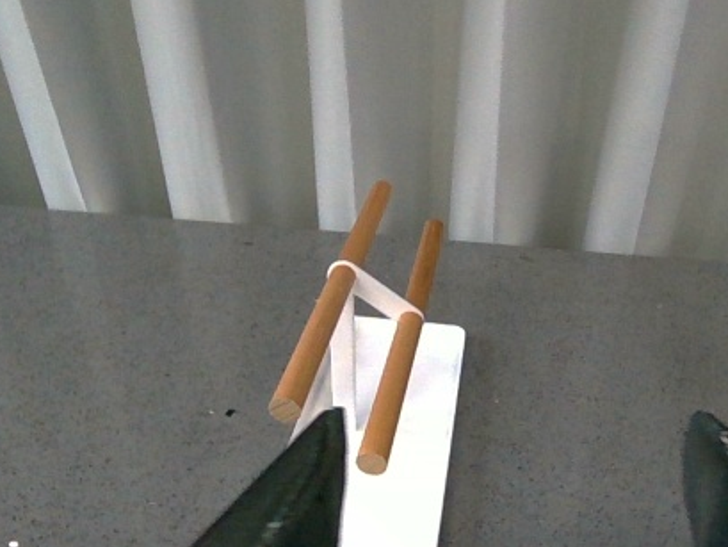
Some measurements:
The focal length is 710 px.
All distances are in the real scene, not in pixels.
Q: Distance of point (340, 141) relative to point (590, 91)?
A: They're about 24 cm apart.
Q: Distance of point (230, 453) relative to point (461, 200)?
A: They're about 36 cm apart.
Q: Distance of point (307, 519) relative to point (629, 150)?
A: They're about 63 cm apart.
Q: Can you tell how far point (629, 150) is from the camera?
A: Roughly 64 cm.
Q: Is point (590, 91) at a shallower depth than point (447, 369)? Return a boolean.
A: False
Q: Report the depth value at point (461, 200).
A: Approximately 72 cm.
Q: For this image, determine the depth of point (307, 519).
A: Around 8 cm.
Q: distance from camera to point (340, 141)?
A: About 69 cm from the camera.
